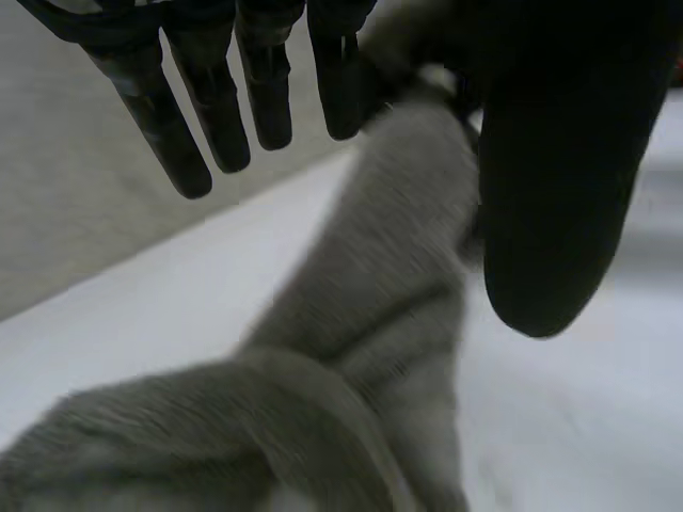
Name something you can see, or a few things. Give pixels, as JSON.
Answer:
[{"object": "towel", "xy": [363, 341]}]

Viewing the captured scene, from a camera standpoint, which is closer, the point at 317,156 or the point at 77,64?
the point at 77,64

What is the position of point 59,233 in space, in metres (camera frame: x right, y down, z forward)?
(-0.428, -0.040, 0.627)

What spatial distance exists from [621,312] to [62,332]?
0.59m

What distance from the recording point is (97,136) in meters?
0.64

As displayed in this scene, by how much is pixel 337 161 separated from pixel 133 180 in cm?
39.4

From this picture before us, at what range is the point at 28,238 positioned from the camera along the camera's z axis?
23.77 inches

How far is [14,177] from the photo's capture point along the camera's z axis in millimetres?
583

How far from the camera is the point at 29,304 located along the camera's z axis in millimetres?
616

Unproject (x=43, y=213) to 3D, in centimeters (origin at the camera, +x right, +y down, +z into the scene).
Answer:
(-44.0, -6.7, 61.0)

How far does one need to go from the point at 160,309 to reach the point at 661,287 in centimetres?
49.9

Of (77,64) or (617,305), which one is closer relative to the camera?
(617,305)

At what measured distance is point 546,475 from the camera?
0.26m

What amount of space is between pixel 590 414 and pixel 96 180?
0.70m

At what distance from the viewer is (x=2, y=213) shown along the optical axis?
581mm

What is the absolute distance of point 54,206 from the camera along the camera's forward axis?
24.33 inches

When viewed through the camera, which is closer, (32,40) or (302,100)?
(32,40)

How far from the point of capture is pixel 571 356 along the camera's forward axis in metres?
0.33
